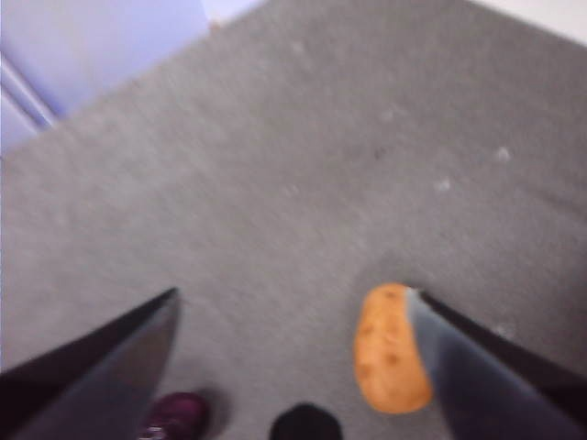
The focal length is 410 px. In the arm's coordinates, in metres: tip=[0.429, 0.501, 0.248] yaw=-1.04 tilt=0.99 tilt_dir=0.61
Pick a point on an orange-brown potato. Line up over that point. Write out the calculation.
Orange-brown potato: at (390, 352)
Where the gripper would land: (327, 421)
Gap right in the picture ≈ 0.045 m
Gap up in the picture ≈ 0.031 m
Picture right, in the arm's axes = (cos(yaw), sin(yaw)) = (cos(-1.04), sin(-1.04)) = (0.506, -0.862)
Picture up, in the arm's axes = (-sin(yaw), cos(yaw)) = (0.862, 0.506)
Move = gap right × picture right + gap up × picture up = 0.045 × (0.506, -0.862) + 0.031 × (0.862, 0.506) = (0.049, -0.023) m
Target = tip + move = (0.429, 0.501) + (0.049, -0.023) = (0.478, 0.478) m
Distance to move = √(0.049² + (-0.023)²) = 0.054 m
Lined up before the move (within 0.02 m)? 0.054 ≥ 0.02, so no
